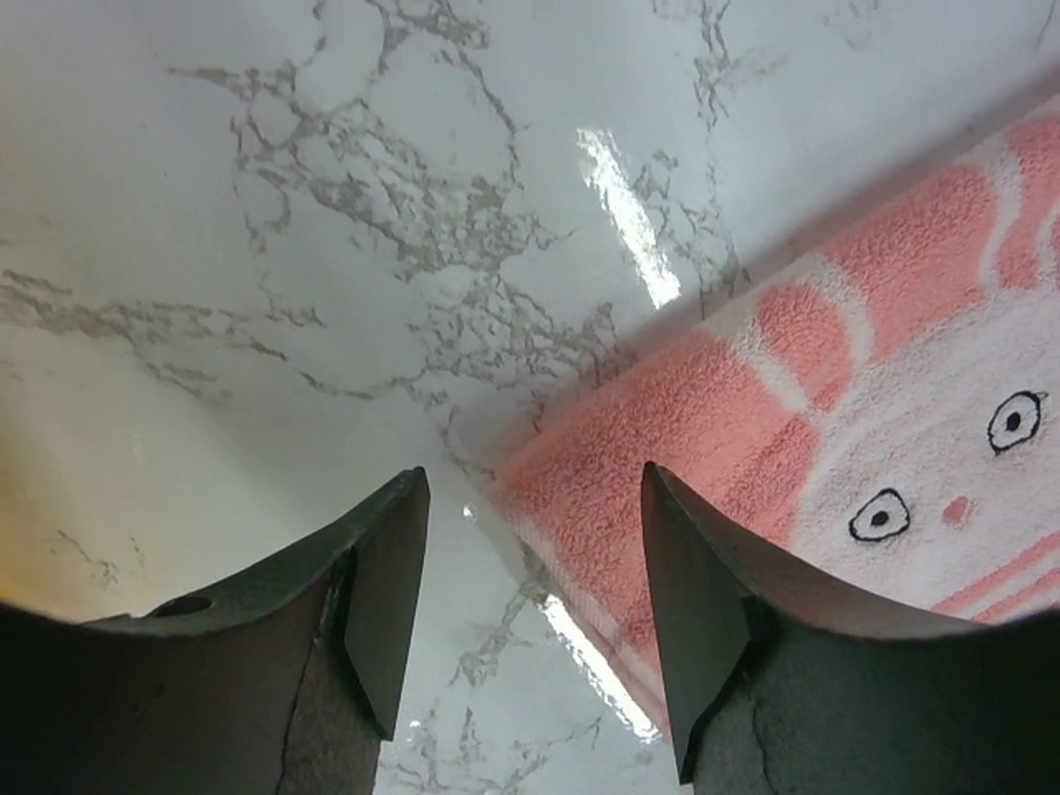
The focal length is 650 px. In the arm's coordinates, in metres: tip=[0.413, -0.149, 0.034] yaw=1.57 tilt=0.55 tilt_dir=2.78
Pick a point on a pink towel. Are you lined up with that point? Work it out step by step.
Pink towel: pixel (863, 406)
Going straight down, the gripper lands at: (514, 440)
Offset right in the picture ~ 0.099 m
Offset up in the picture ~ 0.003 m
Picture right, in the arm's axes = (cos(yaw), sin(yaw)) = (cos(1.57), sin(1.57)) = (0.001, 1.000)
Picture up, in the arm's axes = (-sin(yaw), cos(yaw)) = (-1.000, 0.001)
Move = offset right * picture right + offset up * picture up = 0.099 * (0.001, 1.000) + 0.003 * (-1.000, 0.001) = (-0.003, 0.099) m
Goal = tip + move = (0.413, -0.149) + (-0.003, 0.099) = (0.410, -0.050) m
Distance to move = sqrt((-0.003)**2 + 0.099**2) = 0.099 m
Lined up (within 0.02 m)? 0.099 >= 0.02, so no
